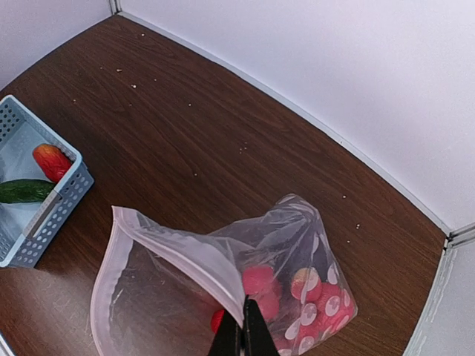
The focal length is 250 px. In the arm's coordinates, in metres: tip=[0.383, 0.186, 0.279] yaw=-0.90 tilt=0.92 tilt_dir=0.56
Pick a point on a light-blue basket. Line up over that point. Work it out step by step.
Light-blue basket: pixel (28, 225)
Where the gripper would land: (218, 305)
Error right in the picture ≈ -0.267 m
Error up in the picture ≈ 0.069 m
Picture right, in the arm's axes = (cos(yaw), sin(yaw)) = (cos(-0.90), sin(-0.90)) = (0.622, -0.783)
Picture up, in the arm's axes = (-sin(yaw), cos(yaw)) = (0.783, 0.622)
Move = error right × picture right + error up × picture up = -0.267 × (0.622, -0.783) + 0.069 × (0.783, 0.622) = (-0.112, 0.252) m
Goal = tip + move = (0.383, 0.186) + (-0.112, 0.252) = (0.271, 0.438) m
Length of the move = √((-0.112)² + 0.252²) = 0.276 m
Lined up before the move (within 0.02 m)? 0.276 ≥ 0.02, so no
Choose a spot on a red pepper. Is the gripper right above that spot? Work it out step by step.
Red pepper: pixel (48, 156)
Where the gripper would land: (218, 305)
Error right in the picture ≈ -0.296 m
Error up in the picture ≈ 0.198 m
Picture right, in the arm's axes = (cos(yaw), sin(yaw)) = (cos(-0.90), sin(-0.90)) = (0.622, -0.783)
Picture up, in the arm's axes = (-sin(yaw), cos(yaw)) = (0.783, 0.622)
Move = error right × picture right + error up × picture up = -0.296 × (0.622, -0.783) + 0.198 × (0.783, 0.622) = (-0.029, 0.355) m
Goal = tip + move = (0.383, 0.186) + (-0.029, 0.355) = (0.354, 0.541) m
Length of the move = √((-0.029)² + 0.355²) = 0.356 m
Lined up (within 0.02 m)? 0.356 ≥ 0.02, so no
